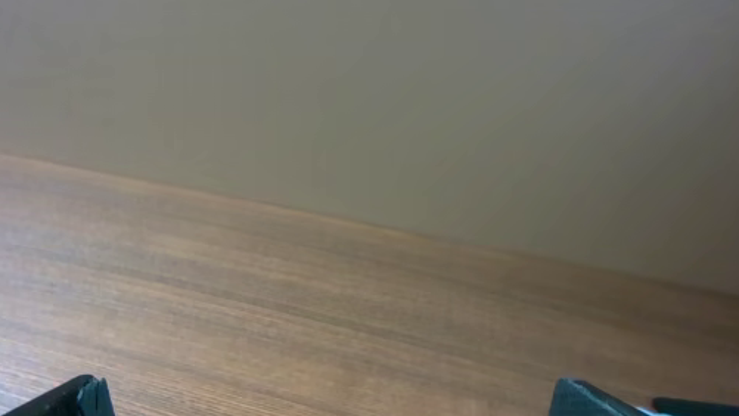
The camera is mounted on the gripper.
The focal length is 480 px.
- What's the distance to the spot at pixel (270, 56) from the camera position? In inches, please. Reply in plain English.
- In camera coordinates, the spot at pixel (270, 56) has a depth of 22.1 inches.
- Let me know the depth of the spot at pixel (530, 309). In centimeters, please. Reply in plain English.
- From the lens, the spot at pixel (530, 309) is about 50.3 centimeters away.
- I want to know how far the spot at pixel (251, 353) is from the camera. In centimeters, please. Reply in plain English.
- From where the picture was taken, the spot at pixel (251, 353) is about 37.2 centimeters away.
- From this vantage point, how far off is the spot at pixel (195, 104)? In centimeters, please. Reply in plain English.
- The spot at pixel (195, 104) lies at roughly 59.8 centimeters from the camera.
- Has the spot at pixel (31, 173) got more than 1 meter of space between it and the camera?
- No
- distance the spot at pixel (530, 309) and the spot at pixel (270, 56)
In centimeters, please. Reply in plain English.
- Going straight from the spot at pixel (530, 309) to the spot at pixel (270, 56) covers 40.3 centimeters.
